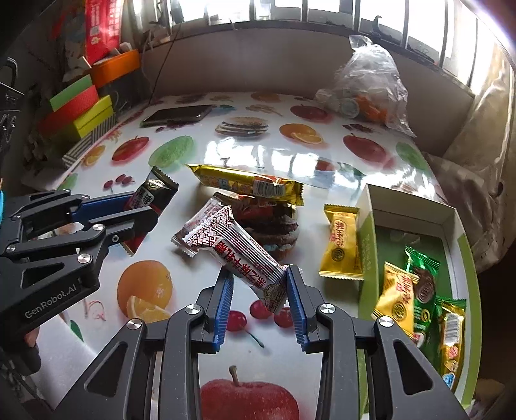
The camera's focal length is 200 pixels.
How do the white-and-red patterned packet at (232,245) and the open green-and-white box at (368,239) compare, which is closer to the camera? The white-and-red patterned packet.
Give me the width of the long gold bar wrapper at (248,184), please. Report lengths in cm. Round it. 2 centimeters.
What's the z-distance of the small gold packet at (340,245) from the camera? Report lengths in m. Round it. 0.16 meters.
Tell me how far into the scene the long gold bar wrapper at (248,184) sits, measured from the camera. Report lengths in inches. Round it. 7 inches.
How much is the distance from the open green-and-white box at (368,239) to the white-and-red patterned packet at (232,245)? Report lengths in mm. 119 millimeters.
